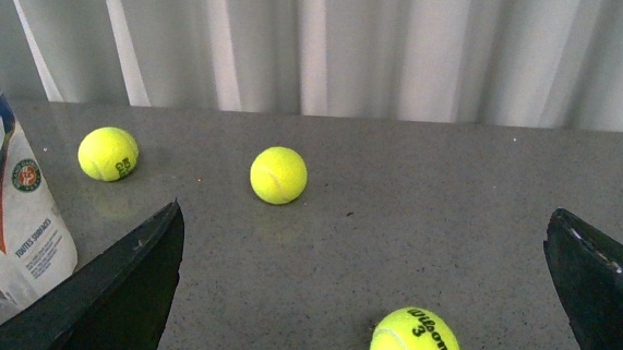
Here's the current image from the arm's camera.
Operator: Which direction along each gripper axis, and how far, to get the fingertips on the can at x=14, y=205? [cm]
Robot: 25.3 centimeters to the left, 16.0 centimeters down, 18.6 centimeters forward.
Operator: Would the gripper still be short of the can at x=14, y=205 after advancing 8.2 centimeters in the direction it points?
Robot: Yep.
